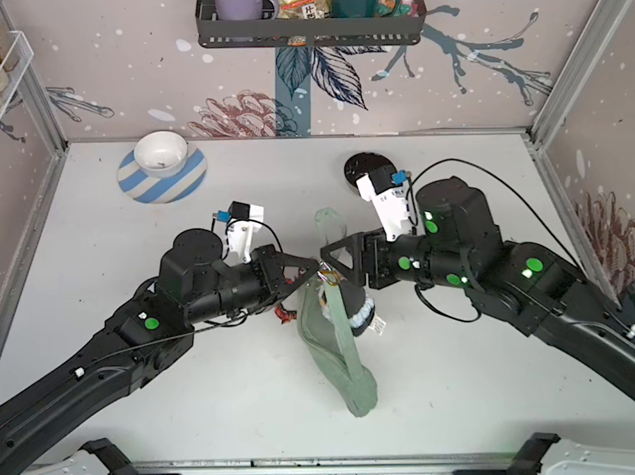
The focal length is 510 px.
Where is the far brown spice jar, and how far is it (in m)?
(1, 43), 0.874 m
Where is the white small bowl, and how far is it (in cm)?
(161, 153), 116.2 cm
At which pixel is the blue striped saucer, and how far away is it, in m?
(142, 187), 1.135 m
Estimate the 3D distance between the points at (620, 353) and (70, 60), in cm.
108.9
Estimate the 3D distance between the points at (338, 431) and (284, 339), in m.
0.165
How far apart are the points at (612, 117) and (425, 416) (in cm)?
70.5
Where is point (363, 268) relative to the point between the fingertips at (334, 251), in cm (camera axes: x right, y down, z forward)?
2.5, 0.9, -8.9
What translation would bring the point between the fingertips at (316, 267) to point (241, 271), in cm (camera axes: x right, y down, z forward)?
-10.0, -0.5, -6.6
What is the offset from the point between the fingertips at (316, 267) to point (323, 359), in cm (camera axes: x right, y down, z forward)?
1.3, 14.1, 3.1
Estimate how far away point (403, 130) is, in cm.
127.2
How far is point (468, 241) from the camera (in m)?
0.529
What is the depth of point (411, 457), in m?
0.806
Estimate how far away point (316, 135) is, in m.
1.272
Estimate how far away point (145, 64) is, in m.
1.129
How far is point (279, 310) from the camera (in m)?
0.860
